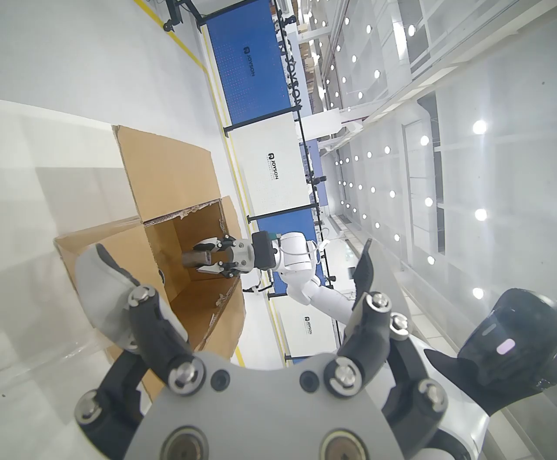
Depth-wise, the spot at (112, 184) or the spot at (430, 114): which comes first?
The spot at (112, 184)
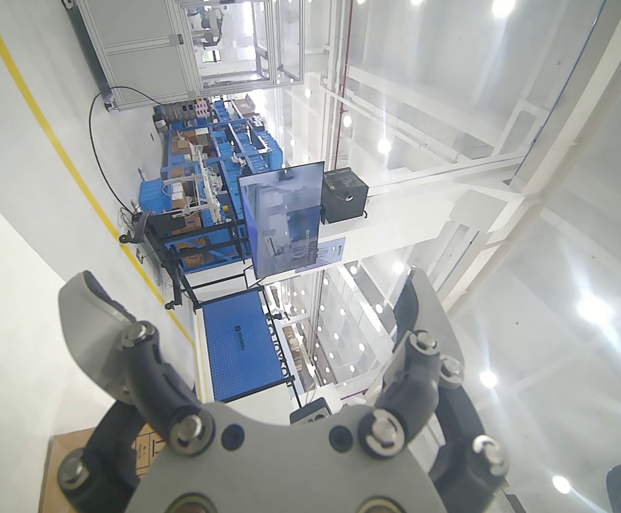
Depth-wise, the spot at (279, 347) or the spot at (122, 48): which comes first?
The spot at (122, 48)
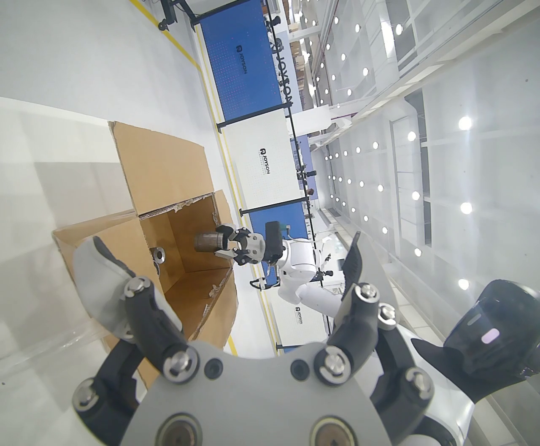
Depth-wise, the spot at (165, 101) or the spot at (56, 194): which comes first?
The spot at (56, 194)
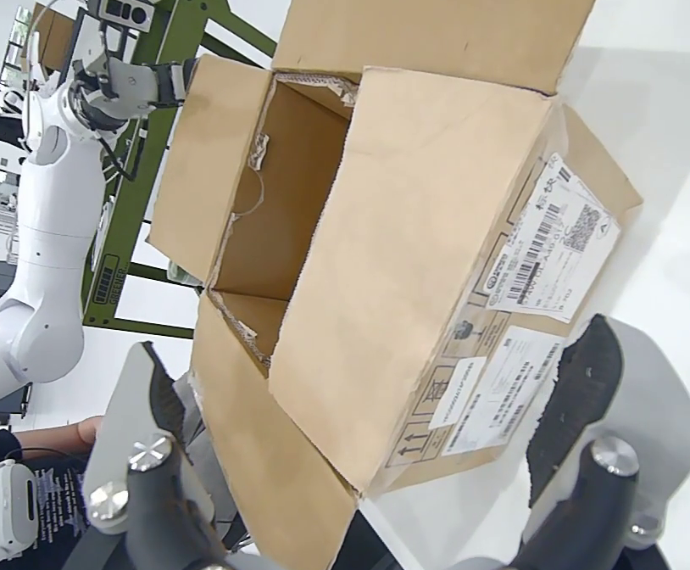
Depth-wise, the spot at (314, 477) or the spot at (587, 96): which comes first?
The spot at (314, 477)
